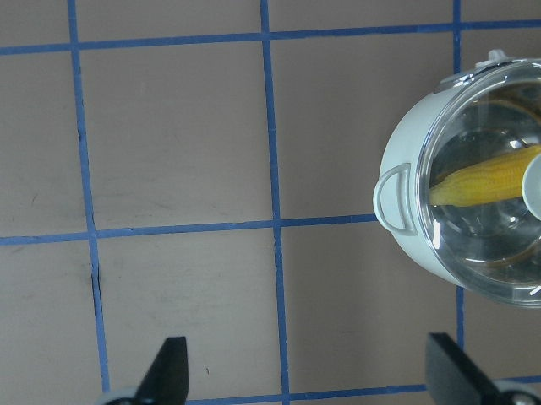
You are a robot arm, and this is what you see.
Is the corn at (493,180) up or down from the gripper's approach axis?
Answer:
Move the gripper up.
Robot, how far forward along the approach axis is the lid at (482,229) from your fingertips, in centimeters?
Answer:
30.3 cm in the pointing direction.
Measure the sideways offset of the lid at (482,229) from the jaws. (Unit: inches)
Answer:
Estimate: 9.3 in to the right.
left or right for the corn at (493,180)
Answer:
I'm going with right.
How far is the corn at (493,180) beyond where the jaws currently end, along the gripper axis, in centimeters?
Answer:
26.0 cm from the fingertips.
